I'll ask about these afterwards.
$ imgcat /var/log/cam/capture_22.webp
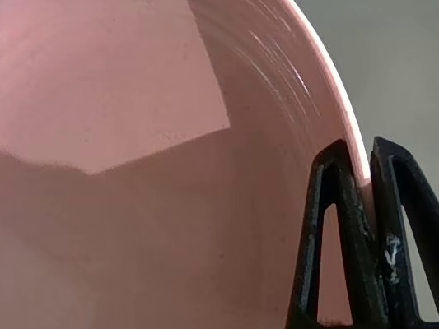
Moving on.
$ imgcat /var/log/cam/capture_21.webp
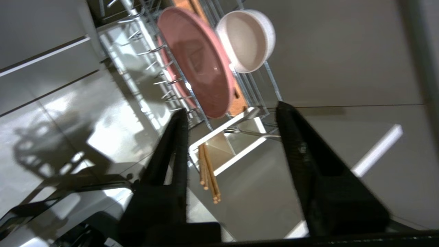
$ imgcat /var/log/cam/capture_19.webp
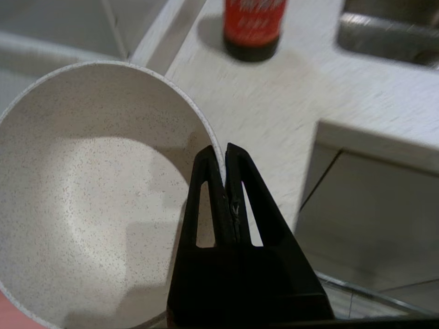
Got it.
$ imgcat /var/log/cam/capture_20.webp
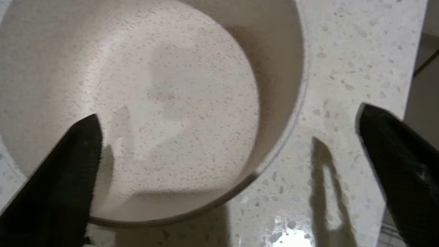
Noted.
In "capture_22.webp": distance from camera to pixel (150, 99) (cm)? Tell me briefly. It's 18.5 centimetres away.
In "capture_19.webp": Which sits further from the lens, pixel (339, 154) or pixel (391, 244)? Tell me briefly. Pixel (391, 244) sits farther back.
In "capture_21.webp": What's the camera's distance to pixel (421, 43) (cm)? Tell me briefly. 32.1 centimetres.
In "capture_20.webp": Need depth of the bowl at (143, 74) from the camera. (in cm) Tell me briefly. I'd say 18.4 centimetres.
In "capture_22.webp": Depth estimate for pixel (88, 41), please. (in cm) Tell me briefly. Approximately 19.0 centimetres.
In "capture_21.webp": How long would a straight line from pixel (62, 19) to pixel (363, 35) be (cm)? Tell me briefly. I'd say 49.3 centimetres.
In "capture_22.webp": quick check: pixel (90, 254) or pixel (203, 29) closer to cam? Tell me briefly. Pixel (203, 29) is closer to the camera.
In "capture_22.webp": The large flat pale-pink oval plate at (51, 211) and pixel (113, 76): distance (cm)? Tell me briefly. My estimate is 5.3 centimetres.
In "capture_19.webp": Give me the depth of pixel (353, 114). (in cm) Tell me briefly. It's 31.8 centimetres away.
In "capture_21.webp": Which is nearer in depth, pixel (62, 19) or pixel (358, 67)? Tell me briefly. Pixel (62, 19) sits closer.
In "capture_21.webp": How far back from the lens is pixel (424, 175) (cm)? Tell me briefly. Close to 43.0 centimetres.
